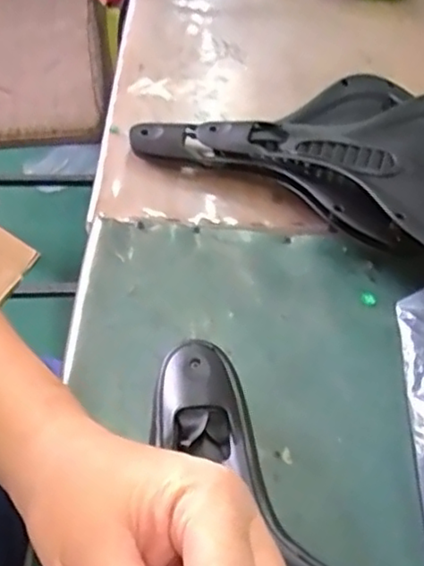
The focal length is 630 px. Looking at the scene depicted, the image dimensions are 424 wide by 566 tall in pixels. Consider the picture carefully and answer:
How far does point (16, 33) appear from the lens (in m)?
0.930

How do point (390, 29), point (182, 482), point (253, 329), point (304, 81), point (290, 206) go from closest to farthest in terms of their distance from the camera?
1. point (182, 482)
2. point (253, 329)
3. point (290, 206)
4. point (304, 81)
5. point (390, 29)

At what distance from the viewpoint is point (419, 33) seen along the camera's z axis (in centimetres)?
68.6

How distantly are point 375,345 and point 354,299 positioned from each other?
0.129ft

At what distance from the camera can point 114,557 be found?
19.4 cm

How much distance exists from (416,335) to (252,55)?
336 millimetres

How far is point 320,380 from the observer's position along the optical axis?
16.26 inches

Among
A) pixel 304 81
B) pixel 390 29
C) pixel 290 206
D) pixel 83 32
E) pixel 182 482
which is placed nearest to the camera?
pixel 182 482

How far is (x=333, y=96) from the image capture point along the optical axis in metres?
0.544

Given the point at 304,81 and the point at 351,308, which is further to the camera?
the point at 304,81

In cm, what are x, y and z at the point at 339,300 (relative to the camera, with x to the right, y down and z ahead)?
(9.0, 1.3, 45.3)

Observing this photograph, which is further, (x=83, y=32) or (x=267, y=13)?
(x=83, y=32)

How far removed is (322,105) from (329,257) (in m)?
0.145

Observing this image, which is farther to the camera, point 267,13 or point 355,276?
point 267,13

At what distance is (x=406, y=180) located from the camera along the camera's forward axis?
481 millimetres

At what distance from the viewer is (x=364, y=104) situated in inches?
21.58

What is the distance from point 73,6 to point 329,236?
67.5cm

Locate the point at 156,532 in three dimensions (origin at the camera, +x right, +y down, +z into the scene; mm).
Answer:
(-18, 81, 202)

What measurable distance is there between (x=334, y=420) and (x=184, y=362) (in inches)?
4.18

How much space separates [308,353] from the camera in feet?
1.391

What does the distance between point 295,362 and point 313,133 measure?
7.62 inches

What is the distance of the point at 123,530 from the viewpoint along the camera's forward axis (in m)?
0.200

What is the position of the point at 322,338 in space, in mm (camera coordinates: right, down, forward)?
(75, 38, 433)
